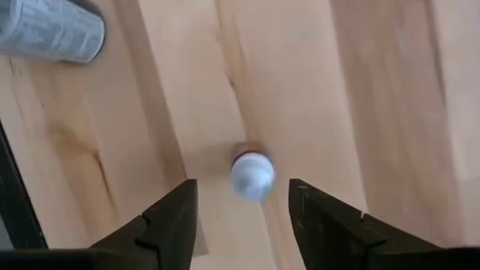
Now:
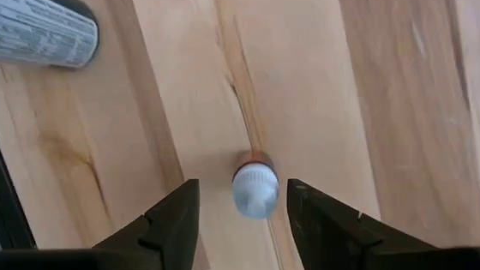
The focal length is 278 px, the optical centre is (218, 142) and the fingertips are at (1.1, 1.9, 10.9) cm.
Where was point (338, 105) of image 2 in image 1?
[328, 101]
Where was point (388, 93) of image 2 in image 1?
[373, 89]
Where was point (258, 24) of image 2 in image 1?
[256, 24]
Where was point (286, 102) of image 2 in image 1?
[281, 97]
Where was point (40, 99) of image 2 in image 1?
[48, 92]
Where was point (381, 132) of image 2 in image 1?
[367, 126]
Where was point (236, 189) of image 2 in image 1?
[234, 176]
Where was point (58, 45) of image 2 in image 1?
[70, 41]
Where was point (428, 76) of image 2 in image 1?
[409, 74]
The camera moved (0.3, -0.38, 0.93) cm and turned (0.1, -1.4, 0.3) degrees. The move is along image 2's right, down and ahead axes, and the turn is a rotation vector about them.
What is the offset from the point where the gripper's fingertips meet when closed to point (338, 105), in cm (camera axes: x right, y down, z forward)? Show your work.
Same point in image 1: (328, 101)
Lens distortion: small
Corrected for the turn = (328, 101) rotated by (-0.1, 1.4, -0.3) degrees = (336, 100)
Parallax in y = 100 - 105 = -5 px, too small to triangulate
Estimated depth ≈ 12.1 cm
Right of the camera = (x - centre x) · depth / focal length = (338 - 218) · 12.1 / 278 = 5.2 cm
Down from the camera = (y - centre y) · depth / focal length = (105 - 142) · 12.1 / 278 = -1.6 cm
Offset = (right, down, depth) - fingertips = (5.2, -1.6, 12.1) - (1.1, 1.9, 10.9) = (4.1, -3.5, 1.2) cm
Between the fingers? no
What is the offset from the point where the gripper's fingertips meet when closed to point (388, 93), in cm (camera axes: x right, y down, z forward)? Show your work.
Same point in image 1: (373, 89)
Lens distortion: small
Corrected for the turn = (373, 89) rotated by (-0.1, 1.4, -0.3) degrees = (382, 88)
Parallax in x = 382 - 388 = -6 px, too small to triangulate
Estimated depth ≈ 11.8 cm
Right of the camera = (x - centre x) · depth / focal length = (388 - 218) · 11.8 / 278 = 7.2 cm
Down from the camera = (y - centre y) · depth / focal length = (93 - 142) · 11.8 / 278 = -2.1 cm
Offset = (right, down, depth) - fingertips = (7.2, -2.1, 11.8) - (1.1, 1.9, 10.9) = (6.1, -4.0, 0.9) cm
Between the fingers? no
